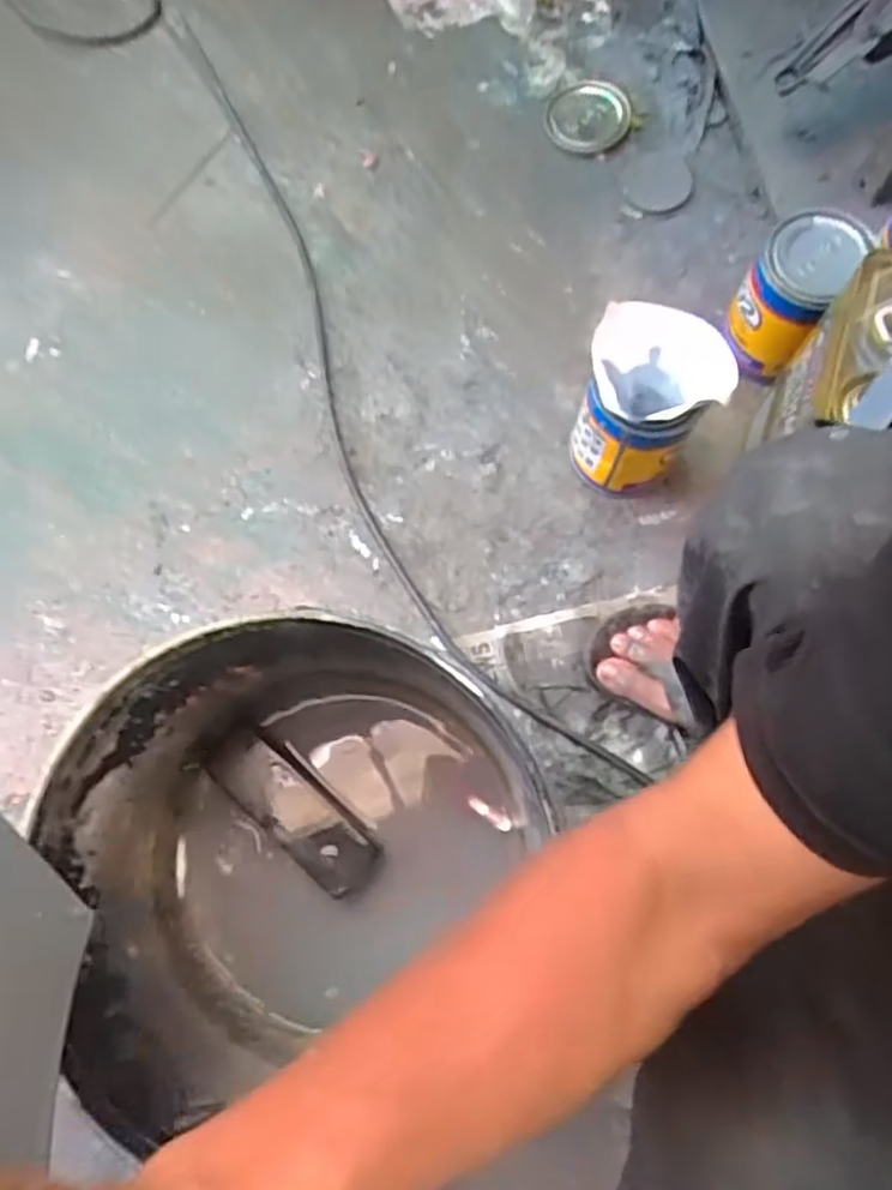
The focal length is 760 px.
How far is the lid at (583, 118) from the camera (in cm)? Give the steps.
Endpoints: (544, 118), (633, 118)
Physical span ≈ 9.7 cm
Span in pixels = 633 − 544 = 89 px
Depth = focal length × physical span ÷ span in pixels = 760 × 9.7 ÷ 89 = 82.8 cm
